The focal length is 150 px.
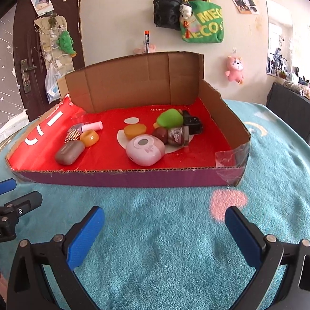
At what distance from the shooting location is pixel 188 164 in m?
0.184

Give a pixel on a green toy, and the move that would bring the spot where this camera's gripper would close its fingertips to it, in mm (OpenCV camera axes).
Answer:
(169, 118), offset (13, -102, 93)

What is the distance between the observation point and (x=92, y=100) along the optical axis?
0.355 m

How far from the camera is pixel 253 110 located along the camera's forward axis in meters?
0.347

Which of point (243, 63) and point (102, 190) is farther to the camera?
point (243, 63)

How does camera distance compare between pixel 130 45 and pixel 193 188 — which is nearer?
pixel 193 188

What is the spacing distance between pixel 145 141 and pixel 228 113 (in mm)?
112

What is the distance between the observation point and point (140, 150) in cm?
18.1

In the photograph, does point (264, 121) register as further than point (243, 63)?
No

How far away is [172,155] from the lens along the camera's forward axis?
20.5 cm

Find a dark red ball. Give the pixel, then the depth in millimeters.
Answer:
[160,134], 213 millimeters

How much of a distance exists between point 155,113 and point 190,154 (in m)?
0.164

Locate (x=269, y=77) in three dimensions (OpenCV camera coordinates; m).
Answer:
(1.035, -0.752, 0.907)

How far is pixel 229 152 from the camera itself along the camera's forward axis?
0.353ft

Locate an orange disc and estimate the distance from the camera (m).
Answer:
[135,131], 0.232 m

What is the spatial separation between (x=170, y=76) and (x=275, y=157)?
278 mm

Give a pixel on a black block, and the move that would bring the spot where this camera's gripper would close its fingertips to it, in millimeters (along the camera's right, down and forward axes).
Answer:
(193,124), offset (54, -97, 105)

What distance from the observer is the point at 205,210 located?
0.440ft

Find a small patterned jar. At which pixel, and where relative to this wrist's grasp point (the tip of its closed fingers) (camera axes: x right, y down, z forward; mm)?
(178, 136), offset (23, -72, 74)

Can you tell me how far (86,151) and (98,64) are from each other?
0.742ft

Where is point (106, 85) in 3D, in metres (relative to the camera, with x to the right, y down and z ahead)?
(-0.126, -0.178, 0.329)

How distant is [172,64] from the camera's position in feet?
0.941
